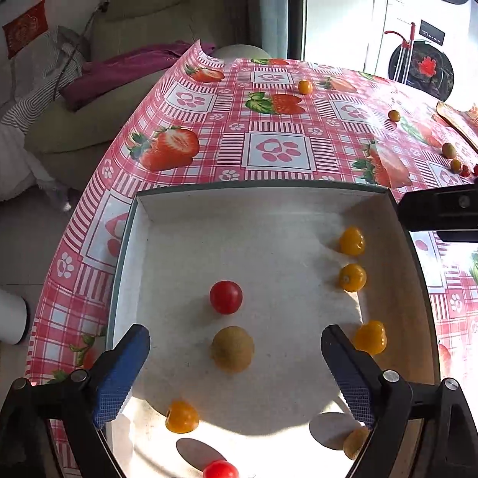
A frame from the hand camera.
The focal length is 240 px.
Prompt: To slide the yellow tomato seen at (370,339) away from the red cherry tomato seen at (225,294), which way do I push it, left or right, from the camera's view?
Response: right

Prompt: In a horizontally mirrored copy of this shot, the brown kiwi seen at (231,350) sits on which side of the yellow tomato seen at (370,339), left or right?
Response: right

